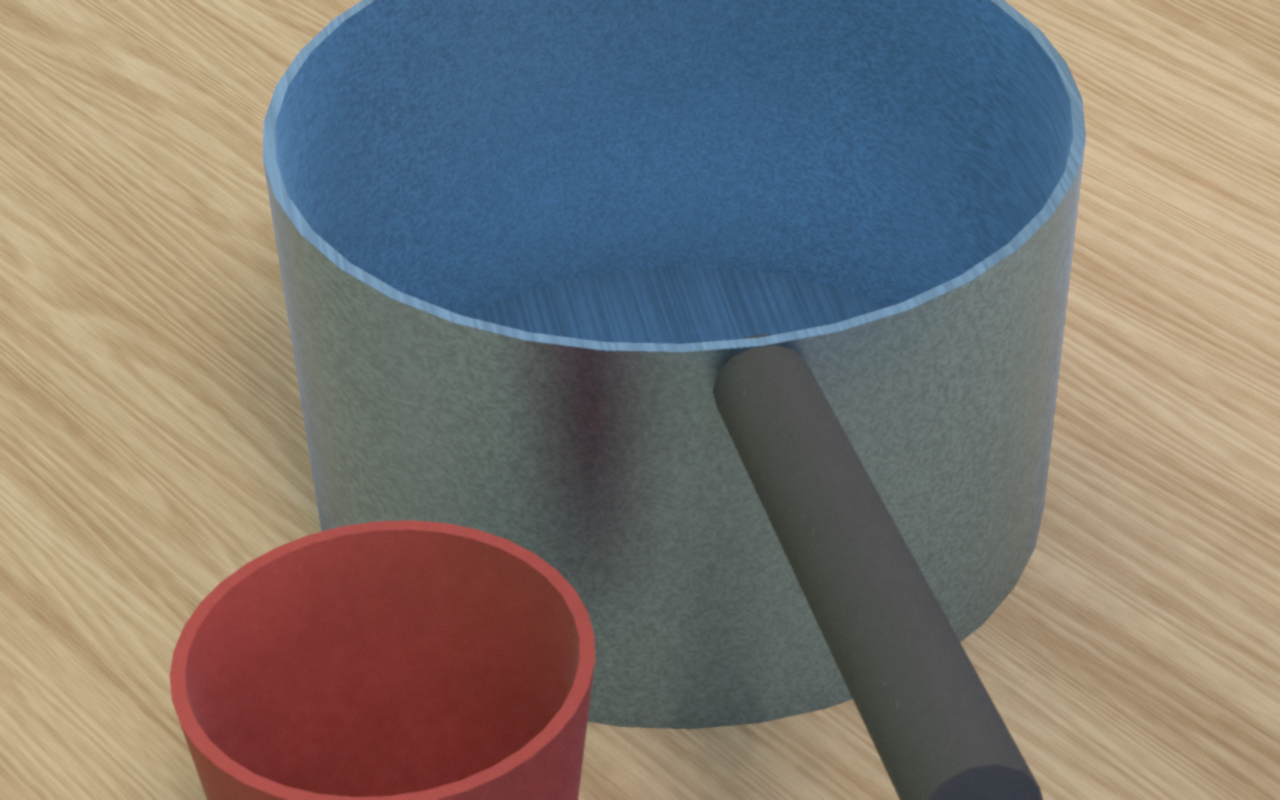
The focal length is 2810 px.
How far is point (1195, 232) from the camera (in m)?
0.842
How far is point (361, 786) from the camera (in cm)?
61.3
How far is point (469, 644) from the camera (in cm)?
59.4
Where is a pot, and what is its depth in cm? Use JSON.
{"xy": [698, 238], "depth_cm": 82.1}
